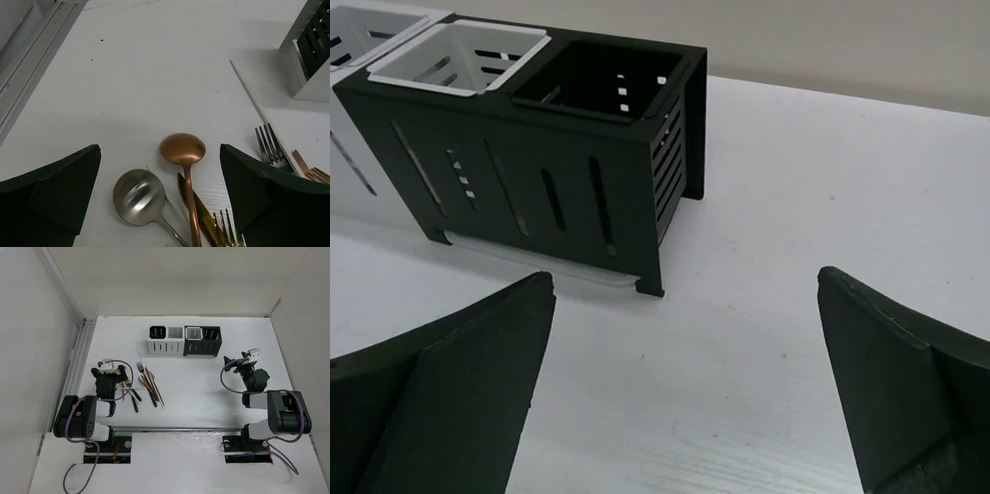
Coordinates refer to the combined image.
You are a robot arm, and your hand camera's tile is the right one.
Input: Compute the distance along the gripper's forward axis from the finger tips to the boxes at (549, 183).
Output: 10.0 cm
Input: Is the boxes at (549, 183) left or right of the robot hand?
Output: left
